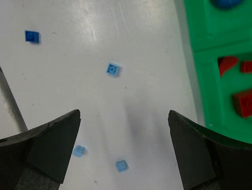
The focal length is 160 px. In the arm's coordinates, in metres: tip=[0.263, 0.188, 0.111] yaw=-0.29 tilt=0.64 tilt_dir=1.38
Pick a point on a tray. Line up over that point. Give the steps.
Tray: at (214, 93)
Where the gripper would land: (131, 90)
Offset right in the image ≈ 0.110 m
Offset up in the image ≈ 0.009 m
Image right, in the arm's axes = (cos(yaw), sin(yaw)) = (cos(-0.29), sin(-0.29)) = (0.958, -0.286)
Image up, in the arm's axes = (-sin(yaw), cos(yaw)) = (0.286, 0.958)
Move = offset right × image right + offset up × image up = 0.110 × (0.958, -0.286) + 0.009 × (0.286, 0.958) = (0.108, -0.023) m
Target = tip + move = (0.263, 0.188) + (0.108, -0.023) = (0.371, 0.165) m
Distance to move = √(0.108² + (-0.023)²) = 0.110 m
Lined up before moving (within 0.02 m)? 0.110 ≥ 0.02, so no
